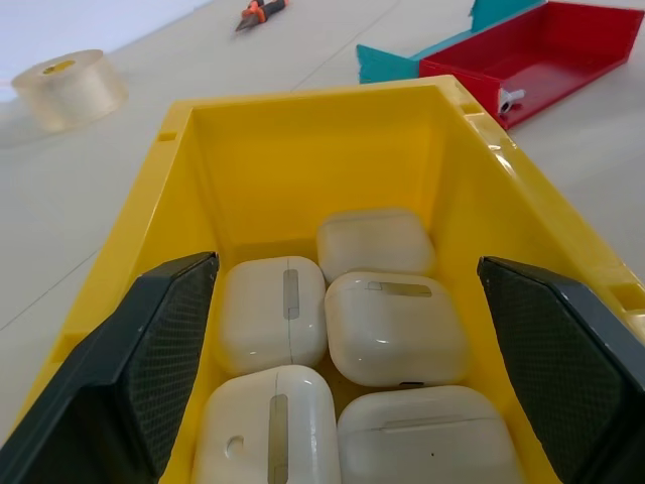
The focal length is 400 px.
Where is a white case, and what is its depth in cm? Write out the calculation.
Position in the image: (441, 434)
Opposite edges: (339, 435), (508, 435)
Apparent size = 508 - 339 = 169 px
Actual size ≈ 5.3 cm
Depth = focal length · actual size / apparent size = 400 · 5.3 / 169 = 12.5 cm
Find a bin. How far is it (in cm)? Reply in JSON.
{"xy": [227, 187], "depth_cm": 19.5}
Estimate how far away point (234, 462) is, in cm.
12.2
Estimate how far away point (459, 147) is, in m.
0.160
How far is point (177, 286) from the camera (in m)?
0.075
